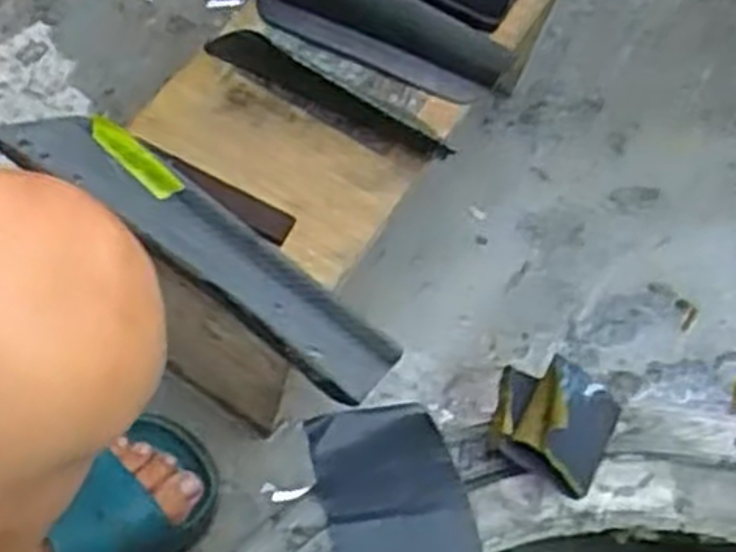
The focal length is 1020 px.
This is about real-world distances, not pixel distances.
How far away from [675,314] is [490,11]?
302 millimetres

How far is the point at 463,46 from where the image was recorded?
71.3 centimetres

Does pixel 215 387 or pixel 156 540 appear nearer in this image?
pixel 156 540

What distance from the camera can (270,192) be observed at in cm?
65.2

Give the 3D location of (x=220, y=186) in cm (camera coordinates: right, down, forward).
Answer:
(-9.3, -5.7, 63.7)

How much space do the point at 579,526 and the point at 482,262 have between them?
0.36 meters

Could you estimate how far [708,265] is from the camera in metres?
0.90

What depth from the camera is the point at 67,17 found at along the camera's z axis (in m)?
0.93

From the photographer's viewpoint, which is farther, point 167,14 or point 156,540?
point 167,14

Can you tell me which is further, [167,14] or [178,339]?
[167,14]

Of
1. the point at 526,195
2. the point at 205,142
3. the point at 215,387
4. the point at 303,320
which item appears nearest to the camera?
the point at 303,320

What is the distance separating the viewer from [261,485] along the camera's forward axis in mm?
752

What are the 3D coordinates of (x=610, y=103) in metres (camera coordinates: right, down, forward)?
(0.227, -0.163, 0.976)

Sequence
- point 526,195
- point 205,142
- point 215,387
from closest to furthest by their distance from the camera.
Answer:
point 205,142 < point 215,387 < point 526,195

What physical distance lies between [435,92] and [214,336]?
0.761 ft

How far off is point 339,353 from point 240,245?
8.8 cm

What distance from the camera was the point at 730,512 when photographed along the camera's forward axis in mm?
553

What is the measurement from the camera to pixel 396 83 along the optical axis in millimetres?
702

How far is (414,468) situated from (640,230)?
0.45 metres

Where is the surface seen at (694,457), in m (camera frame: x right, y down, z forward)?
(0.168, 0.093, 0.555)

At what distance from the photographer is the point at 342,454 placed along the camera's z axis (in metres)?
0.53

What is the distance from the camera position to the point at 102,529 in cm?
65.1

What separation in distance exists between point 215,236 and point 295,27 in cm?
19.4
